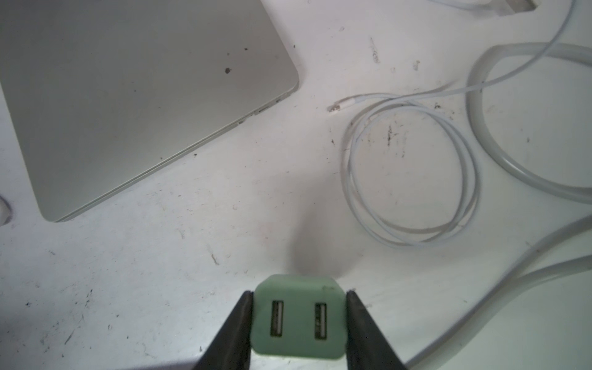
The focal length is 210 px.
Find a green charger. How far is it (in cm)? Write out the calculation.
Pixel: (299, 326)
Edges: (252, 313), (345, 319)
Size in pixels = sqrt((345 - 252)**2 + (319 - 313)**2) = 93 px
True size ~ 3.7 cm
Distance = focal length * true size / size in pixels = 210 * 3.7 / 93 = 8.4 cm
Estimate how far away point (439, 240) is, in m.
0.148
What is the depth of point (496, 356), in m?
0.138
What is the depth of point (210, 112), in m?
0.156
